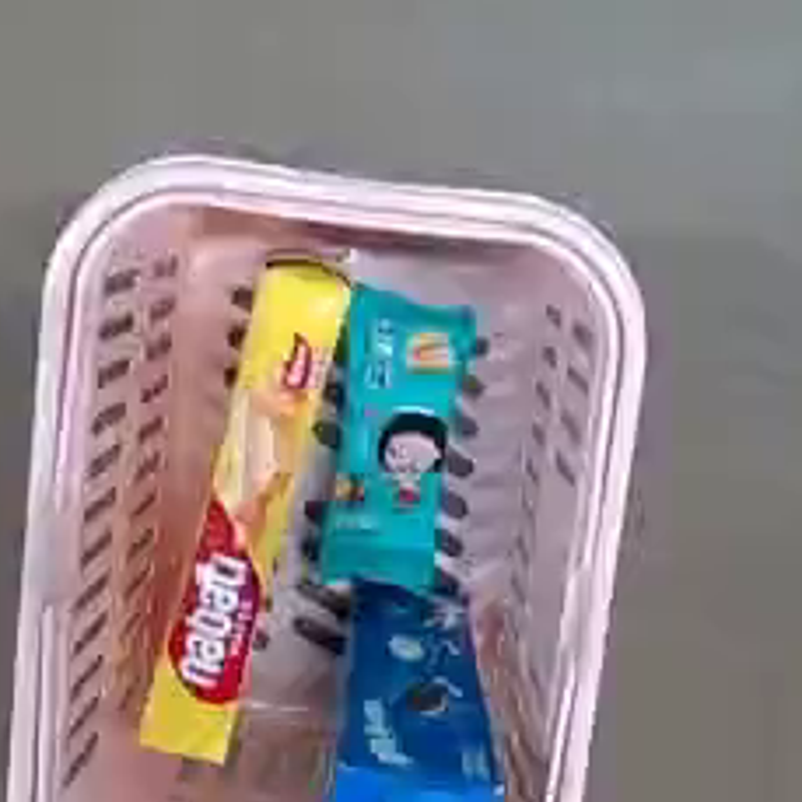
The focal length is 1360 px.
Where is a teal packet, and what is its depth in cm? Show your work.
Position in the image: (404, 344)
Endpoints: (380, 579), (415, 301)
Span in pixels = √((415 − 380)² + (579 − 301)²) = 280 px
True span ≈ 12.2 cm
Distance = focal length × true span ÷ span in pixels = 1360 × 12.2 ÷ 280 = 59.3 cm
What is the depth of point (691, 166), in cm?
59.5
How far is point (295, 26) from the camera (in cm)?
58.1
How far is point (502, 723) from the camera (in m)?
0.575
